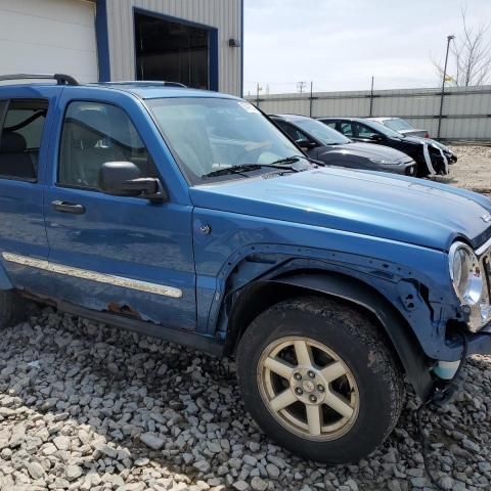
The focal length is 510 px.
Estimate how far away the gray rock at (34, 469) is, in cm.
263.5
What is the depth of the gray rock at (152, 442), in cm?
286.1
